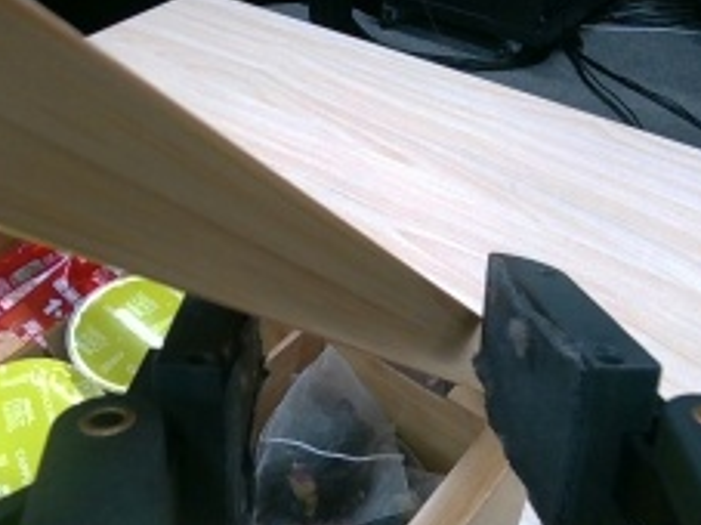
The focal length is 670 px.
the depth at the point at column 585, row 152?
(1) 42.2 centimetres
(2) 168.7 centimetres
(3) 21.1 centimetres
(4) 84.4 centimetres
1
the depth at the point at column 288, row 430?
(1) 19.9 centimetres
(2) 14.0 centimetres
1
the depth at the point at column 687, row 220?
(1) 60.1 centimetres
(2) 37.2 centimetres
2
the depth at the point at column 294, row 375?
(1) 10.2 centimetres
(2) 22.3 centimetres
2
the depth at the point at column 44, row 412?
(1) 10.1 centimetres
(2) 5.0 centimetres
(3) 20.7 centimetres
3
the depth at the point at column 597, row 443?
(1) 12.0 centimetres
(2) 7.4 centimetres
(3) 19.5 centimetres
2
